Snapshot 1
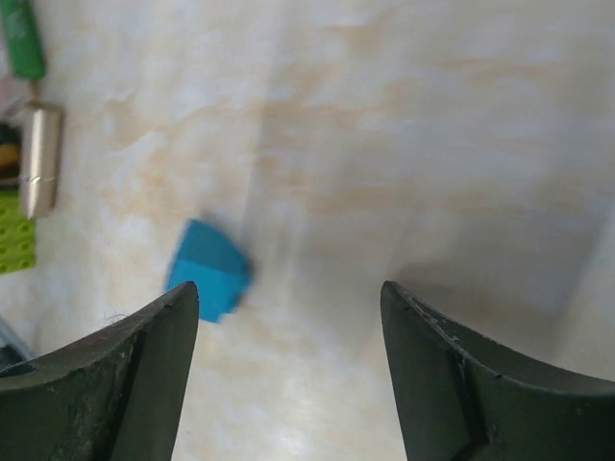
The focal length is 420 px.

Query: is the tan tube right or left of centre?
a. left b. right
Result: a. left
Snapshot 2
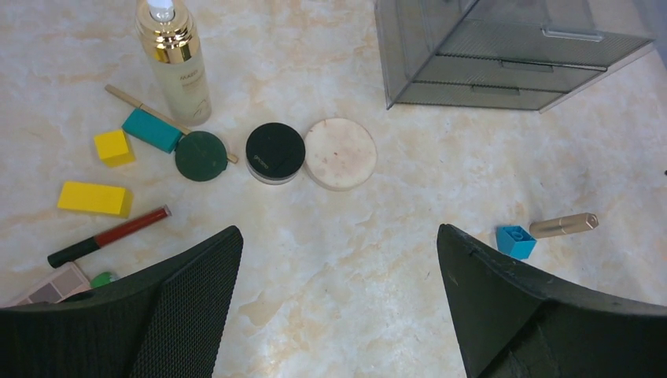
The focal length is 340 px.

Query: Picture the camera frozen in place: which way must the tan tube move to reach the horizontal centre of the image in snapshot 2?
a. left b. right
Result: a. left
